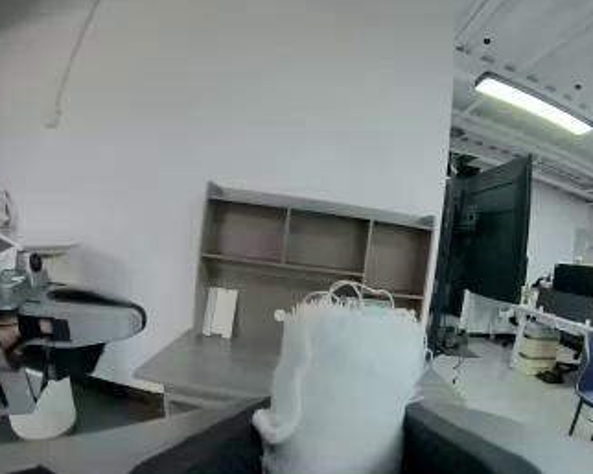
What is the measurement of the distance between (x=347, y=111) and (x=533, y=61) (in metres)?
1.970

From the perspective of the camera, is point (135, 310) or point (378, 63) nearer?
point (135, 310)

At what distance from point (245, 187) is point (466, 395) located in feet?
8.016

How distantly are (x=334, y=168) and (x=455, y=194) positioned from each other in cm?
103.2

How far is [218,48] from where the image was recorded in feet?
3.855

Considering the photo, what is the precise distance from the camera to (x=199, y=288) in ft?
3.488

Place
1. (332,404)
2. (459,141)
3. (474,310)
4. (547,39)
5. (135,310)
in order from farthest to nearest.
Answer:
(474,310)
(459,141)
(547,39)
(135,310)
(332,404)

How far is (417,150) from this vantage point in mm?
1140

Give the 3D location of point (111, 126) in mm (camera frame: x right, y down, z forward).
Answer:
(-883, -528, 1191)

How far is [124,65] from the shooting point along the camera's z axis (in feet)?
3.918

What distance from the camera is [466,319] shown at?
3.591 m

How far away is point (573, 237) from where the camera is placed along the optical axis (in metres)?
3.302

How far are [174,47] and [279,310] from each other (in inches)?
52.36

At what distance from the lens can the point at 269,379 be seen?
80.8 centimetres

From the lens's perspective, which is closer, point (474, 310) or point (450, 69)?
point (450, 69)

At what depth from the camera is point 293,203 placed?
1.135m

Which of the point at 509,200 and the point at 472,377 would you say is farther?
the point at 472,377

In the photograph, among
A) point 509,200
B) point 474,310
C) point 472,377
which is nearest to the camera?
point 509,200

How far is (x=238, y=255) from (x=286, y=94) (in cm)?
71.6

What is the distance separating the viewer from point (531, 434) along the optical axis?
49 millimetres

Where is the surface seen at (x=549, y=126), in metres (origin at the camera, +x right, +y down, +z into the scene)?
(2.808, -1.345, 2.304)

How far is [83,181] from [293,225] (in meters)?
1.035

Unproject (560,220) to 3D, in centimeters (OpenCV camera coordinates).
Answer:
(422.1, -36.3, 331.7)
